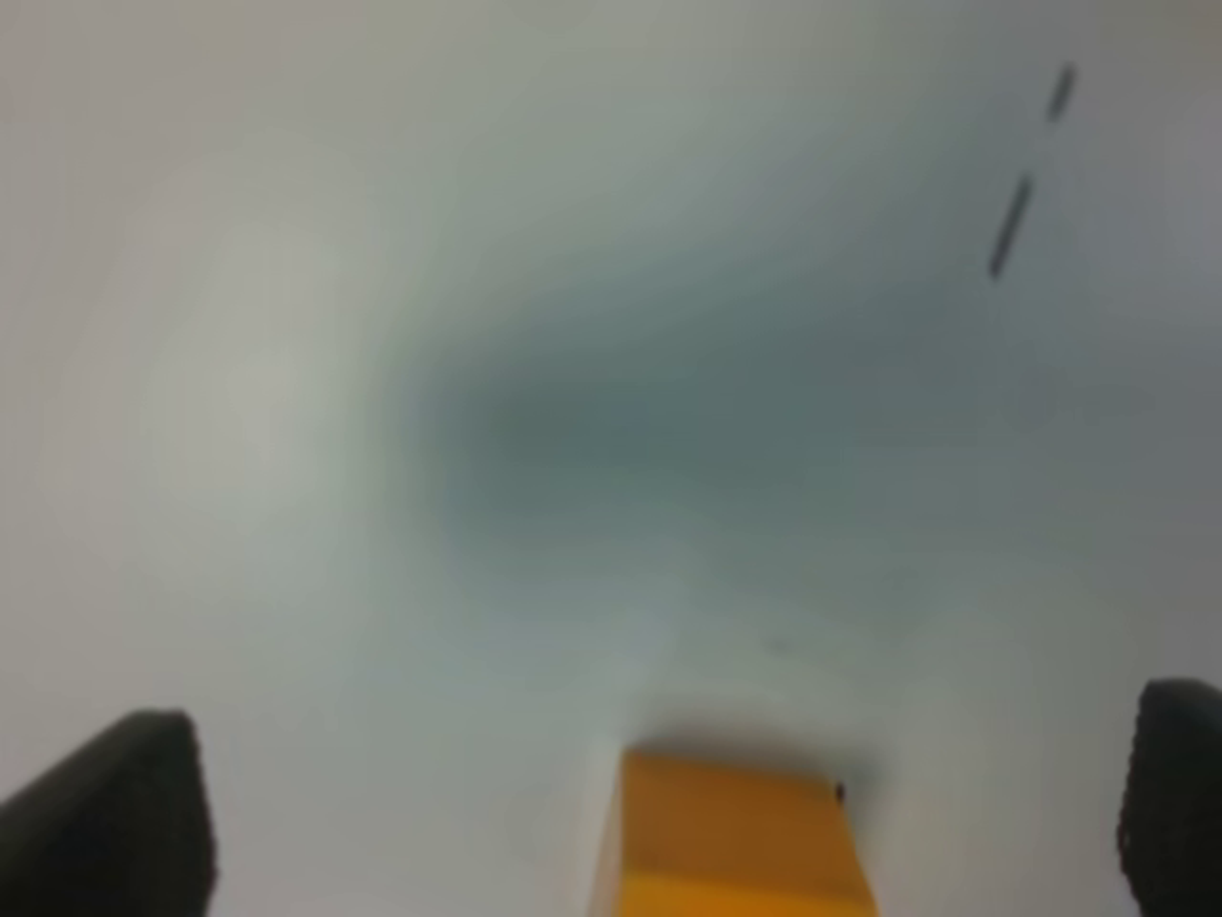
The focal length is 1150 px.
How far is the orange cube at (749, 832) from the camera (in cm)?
19.9
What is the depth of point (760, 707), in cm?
19.8
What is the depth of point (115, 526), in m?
0.19
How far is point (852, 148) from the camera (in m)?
0.18
